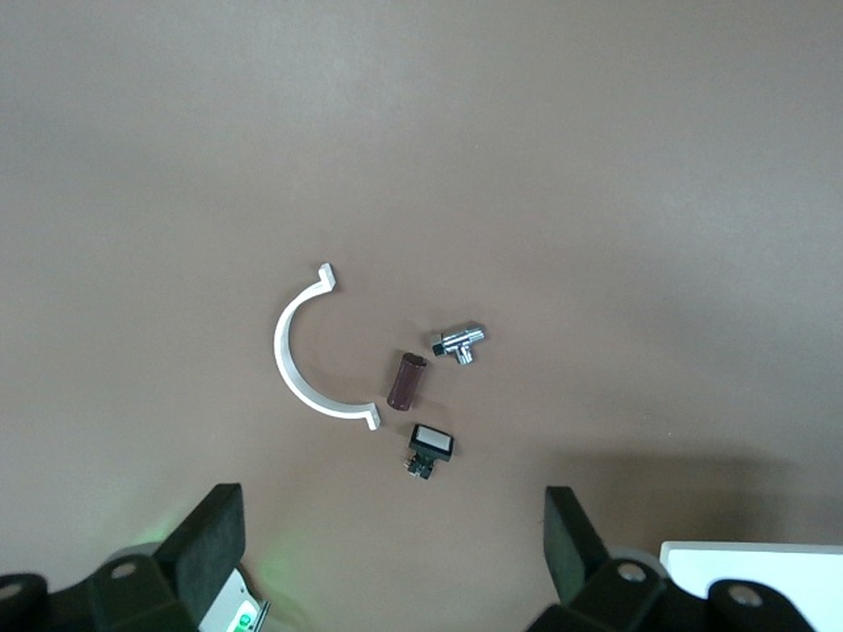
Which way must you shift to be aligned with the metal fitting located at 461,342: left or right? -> Right.
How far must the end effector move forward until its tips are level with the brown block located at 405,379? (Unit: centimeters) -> 40.8 cm.
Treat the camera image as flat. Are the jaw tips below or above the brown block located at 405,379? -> Below.
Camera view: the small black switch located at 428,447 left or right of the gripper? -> Right.
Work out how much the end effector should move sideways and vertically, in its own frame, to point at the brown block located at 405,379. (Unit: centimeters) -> 1.4 cm left / 3.9 cm down.
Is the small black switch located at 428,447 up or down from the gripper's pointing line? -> Down.
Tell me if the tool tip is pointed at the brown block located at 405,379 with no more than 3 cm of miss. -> Nope.
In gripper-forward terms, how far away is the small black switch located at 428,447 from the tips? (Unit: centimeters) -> 41.4 cm.
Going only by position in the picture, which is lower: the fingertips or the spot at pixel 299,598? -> The spot at pixel 299,598.
